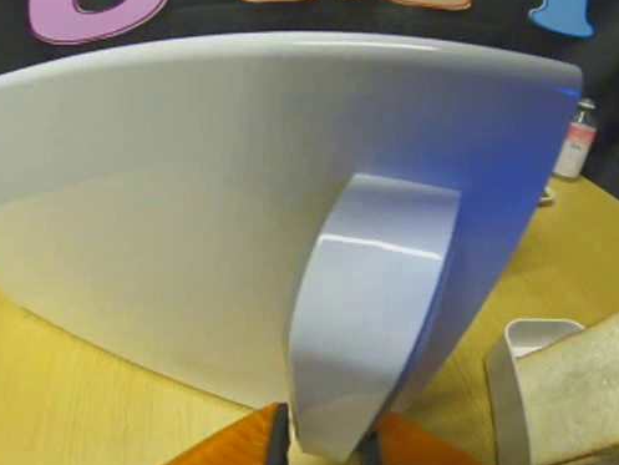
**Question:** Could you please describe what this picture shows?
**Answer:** A large, glossy white object with a thick handle-like part stands on a light wooden table, with orange gripper fingers at the bottom edge and a dark backdrop behind.

**Question:** From the camera, how far is the point @ <173, 187>?
**Answer:** By my estimate, the point @ <173, 187> is 112 mm from the camera.

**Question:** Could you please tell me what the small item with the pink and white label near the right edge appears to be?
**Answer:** It appears to be a small bottle.

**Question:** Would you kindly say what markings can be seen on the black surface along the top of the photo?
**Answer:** It has colourful, rounded letter-like shapes in pink, orange and blue.

**Question:** How far away does the point @ <368, 312> sit from the point where this was shot?
**Answer:** From where the picture was taken, the point @ <368, 312> is about 71 mm away.

